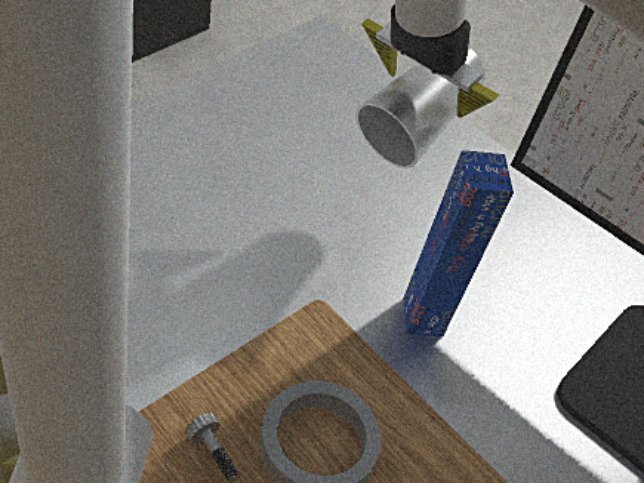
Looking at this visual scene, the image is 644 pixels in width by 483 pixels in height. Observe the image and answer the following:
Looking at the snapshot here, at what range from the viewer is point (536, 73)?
7.504 ft

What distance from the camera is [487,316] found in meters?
0.835

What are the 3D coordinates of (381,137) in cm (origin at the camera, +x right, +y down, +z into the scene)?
(5.5, -9.8, 79.1)

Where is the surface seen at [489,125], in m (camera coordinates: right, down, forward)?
(0.416, -0.289, 2.115)

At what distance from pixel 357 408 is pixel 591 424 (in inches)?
8.62

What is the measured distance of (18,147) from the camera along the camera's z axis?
0.877 ft

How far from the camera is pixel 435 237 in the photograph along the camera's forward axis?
2.404 feet

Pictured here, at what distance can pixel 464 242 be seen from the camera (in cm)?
70.2

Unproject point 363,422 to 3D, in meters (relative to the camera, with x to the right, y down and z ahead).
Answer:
(0.035, 0.154, 0.706)

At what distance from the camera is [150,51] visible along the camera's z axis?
6.807ft

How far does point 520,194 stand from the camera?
3.141 feet

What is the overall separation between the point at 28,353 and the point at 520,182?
714 millimetres

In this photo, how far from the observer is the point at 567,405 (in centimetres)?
77.2

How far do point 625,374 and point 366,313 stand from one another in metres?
0.251

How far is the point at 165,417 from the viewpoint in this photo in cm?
70.5
